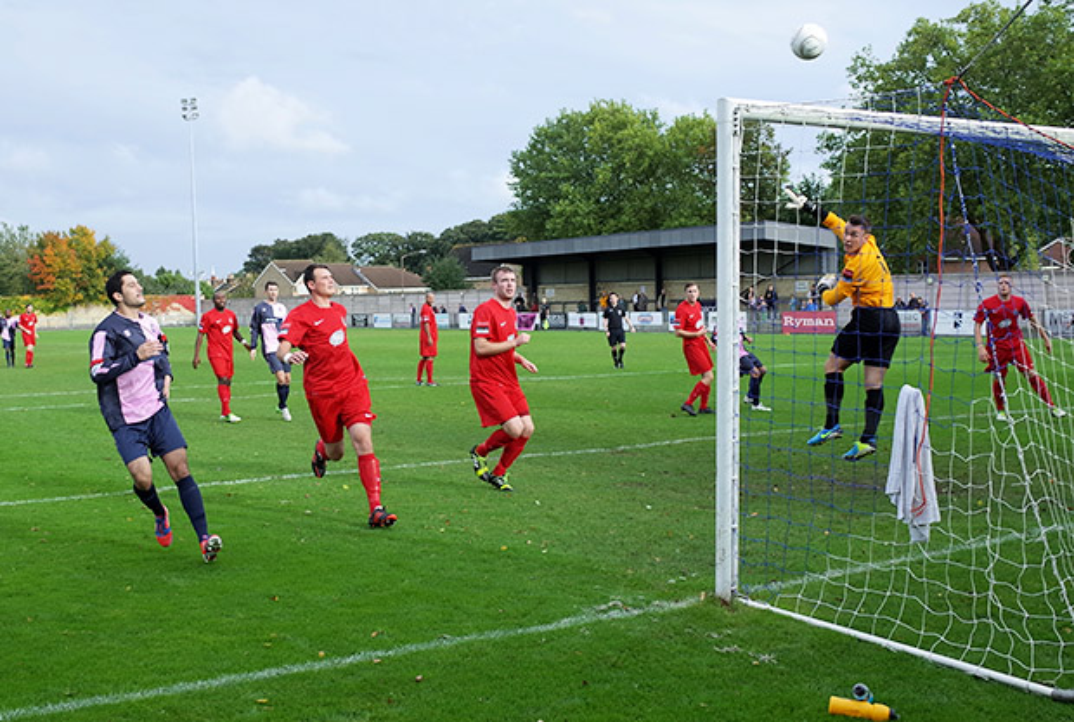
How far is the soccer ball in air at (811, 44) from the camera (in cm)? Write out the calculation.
Endpoints: (808, 23), (808, 60)
Real size ≈ 24.4 cm
Size in the image = 60 - 23 = 37 px
Focal length ≈ 920 px
Depth = focal length × real size / size in the image = 920 × 24.4 / 37 = 606.7 cm
